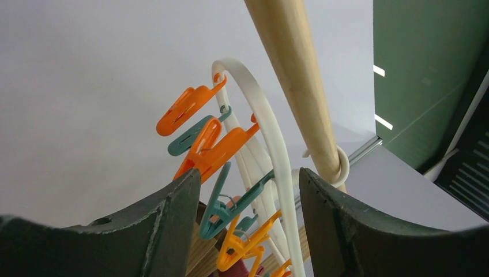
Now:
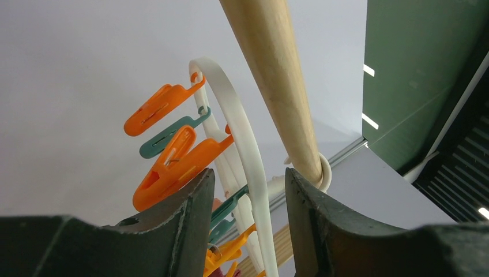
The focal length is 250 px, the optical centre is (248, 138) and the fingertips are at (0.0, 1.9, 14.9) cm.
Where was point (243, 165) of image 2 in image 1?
[269, 150]
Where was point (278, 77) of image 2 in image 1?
[297, 68]
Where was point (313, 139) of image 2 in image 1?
[330, 128]
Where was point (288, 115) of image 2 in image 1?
[306, 104]
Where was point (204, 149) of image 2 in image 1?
[233, 137]
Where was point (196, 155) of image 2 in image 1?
[225, 143]
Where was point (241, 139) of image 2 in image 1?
[266, 126]
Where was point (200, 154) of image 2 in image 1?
[229, 142]
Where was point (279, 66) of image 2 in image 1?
[298, 57]
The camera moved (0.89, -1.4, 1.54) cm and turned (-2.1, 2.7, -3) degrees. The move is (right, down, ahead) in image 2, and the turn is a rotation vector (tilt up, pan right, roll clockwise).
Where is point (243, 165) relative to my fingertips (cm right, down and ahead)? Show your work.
Match in image 1: (269, 150)
Lens distortion: small
Without the rotation = (269, 150) rotated by (2.1, -2.7, 3) degrees = (257, 142)
Disparity in y = 142 − 165 = -23 px
Pixels from centre = 142 − 138 = 4 px
Depth = (focal length × move down − pixels from centre × move ahead) / disparity = (250 × (-1.4) − 4 × 1.54) / (-23) = (-350 − 6.16) / (-23) = -356.16 / (-23) = 15.5 cm
Right of the camera = (x − centre x) × depth / focal length = (243 − 248) × 15.5 / 250 = -0.3 cm
Down from the camera = (y − centre y) × depth / focal length = (165 − 138) × 15.5 / 250 = 1.7 cm
From the fingertips = (right, down, depth) − fingertips = (-0.3, 1.7, 15.5) − (0.0, 1.9, 14.9) = (-0.3, -0.2, 0.6) cm
Between the fingers? maybe
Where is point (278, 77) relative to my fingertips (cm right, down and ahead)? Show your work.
Match in image 1: (297, 68)
Lens distortion: small
Without the rotation = (297, 68) rotated by (2.1, -2.7, 3) degrees = (289, 61)
Disparity in y = 61 − 77 = -16 px
Pixels from centre = 61 − 138 = -77 px
Depth = (focal length × move down − pixels from centre × move ahead) / disparity = (250 × (-1.4) − (-77) × 1.54) / (-16) = (-350 − (-118.58)) / (-16) = -231.42 / (-16) = 14.5 cm
Right of the camera = (x − centre x) × depth / focal length = (278 − 248) × 14.5 / 250 = 1.7 cm
Down from the camera = (y − centre y) × depth / focal length = (77 − 138) × 14.5 / 250 = -3.5 cm
From the fingertips = (right, down, depth) − fingertips = (1.7, -3.5, 14.5) − (0.0, 1.9, 14.9) = (1.7, -5.4, -0.4) cm
Between the fingers? no
